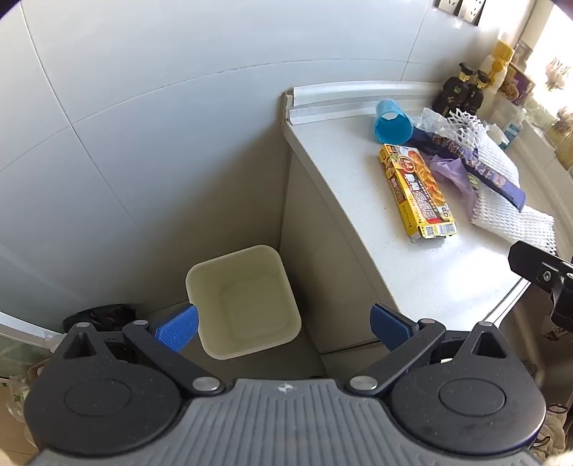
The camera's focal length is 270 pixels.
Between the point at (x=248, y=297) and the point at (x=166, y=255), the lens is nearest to the point at (x=166, y=255).
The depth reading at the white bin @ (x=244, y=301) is 30.6 inches.
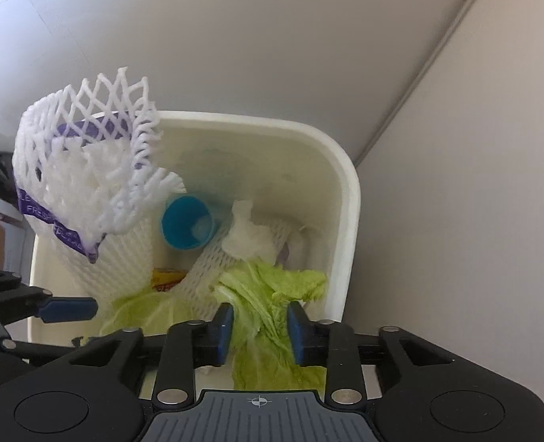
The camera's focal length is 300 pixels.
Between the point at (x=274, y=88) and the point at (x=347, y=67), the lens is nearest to the point at (x=347, y=67).
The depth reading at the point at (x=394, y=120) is 10.9 inches.
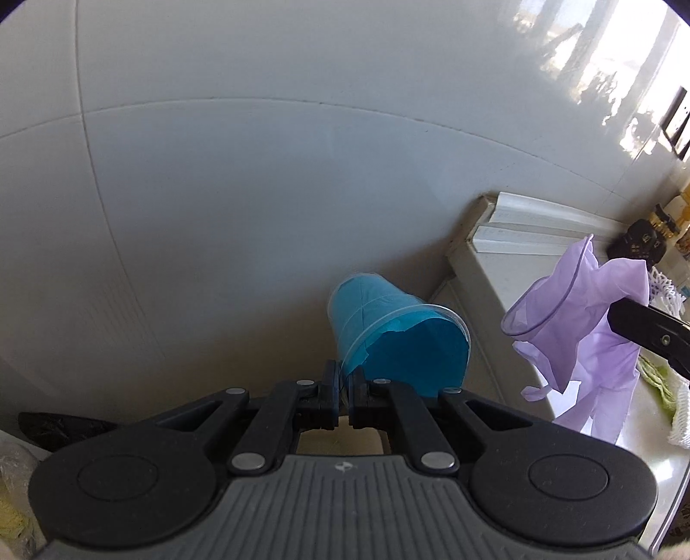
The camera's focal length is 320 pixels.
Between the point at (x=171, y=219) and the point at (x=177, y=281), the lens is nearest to the point at (x=171, y=219).
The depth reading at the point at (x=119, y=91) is 4.3 inches.
